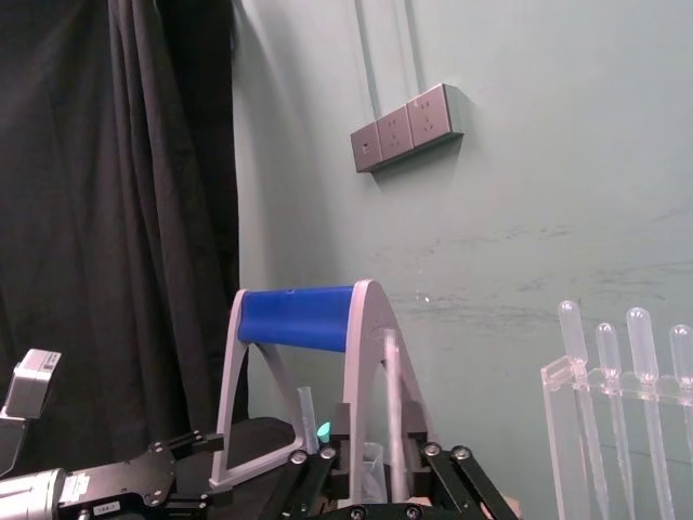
Need the farther of the spot at (456,92) and the spot at (348,93) from the camera. Answer: spot at (348,93)
Pick the nearer of the spot at (232,218) and the spot at (331,21). Answer: spot at (331,21)
Does the gap between the lens and the spot at (259,375) exceed 3 metres? Return a boolean. Answer: False
How far away does the spot at (466,169) sit from the point where this was shot? Use m. Just the number. Answer: 0.757
Roughly how far is the spot at (456,92) from the spot at (466,169) in the actual scene? Use m. Just the number. Answer: 0.135
Camera distance of the spot at (53,211)? Use m. Just the number. Answer: 1.091
Tell me how far it is between the spot at (259,375) and the spot at (331,21). Use m. Just the number. Answer: 1.076
